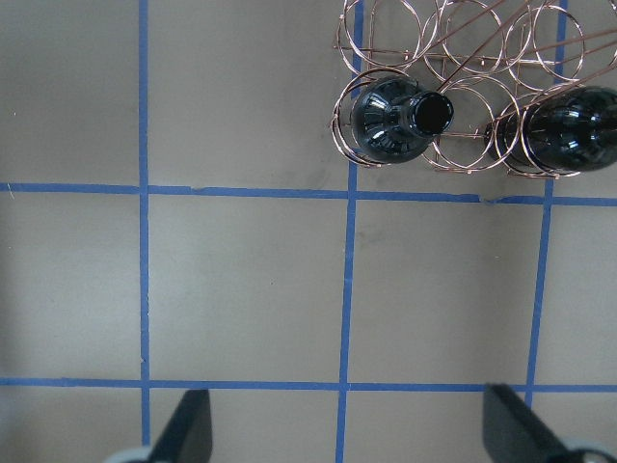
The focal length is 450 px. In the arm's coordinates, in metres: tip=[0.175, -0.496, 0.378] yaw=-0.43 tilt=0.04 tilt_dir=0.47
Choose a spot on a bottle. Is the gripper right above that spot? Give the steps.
Bottle: pixel (388, 103)
Where the gripper would land: (314, 260)
Offset right in the picture ≈ 0.056 m
Offset up in the picture ≈ 0.144 m
Picture right, in the arm's axes = (cos(yaw), sin(yaw)) = (cos(-0.43), sin(-0.43)) = (0.909, -0.417)
Picture up, in the arm's axes = (-sin(yaw), cos(yaw)) = (0.417, 0.909)
Move = offset right * picture right + offset up * picture up = 0.056 * (0.909, -0.417) + 0.144 * (0.417, 0.909) = (0.111, 0.108) m
Target = tip + move = (0.175, -0.496) + (0.111, 0.108) = (0.286, -0.388) m
Distance to move = sqrt(0.111^2 + 0.108^2) = 0.155 m
Lined up (within 0.02 m)? 0.155 >= 0.02, so no
